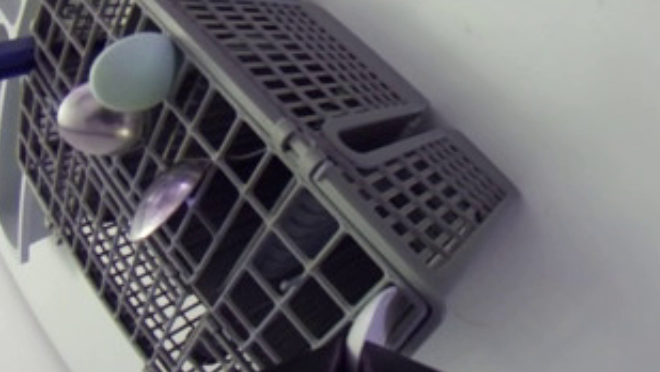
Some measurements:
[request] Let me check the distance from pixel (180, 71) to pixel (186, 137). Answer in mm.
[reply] 22 mm.
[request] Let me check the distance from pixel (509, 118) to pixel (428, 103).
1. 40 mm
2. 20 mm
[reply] 1
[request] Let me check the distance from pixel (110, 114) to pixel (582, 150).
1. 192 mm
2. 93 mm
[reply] 1
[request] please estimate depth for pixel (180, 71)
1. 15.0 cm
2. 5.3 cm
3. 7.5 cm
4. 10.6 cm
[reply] 1
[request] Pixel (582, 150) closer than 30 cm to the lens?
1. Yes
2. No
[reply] 1
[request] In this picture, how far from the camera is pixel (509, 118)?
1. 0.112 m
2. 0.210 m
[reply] 2
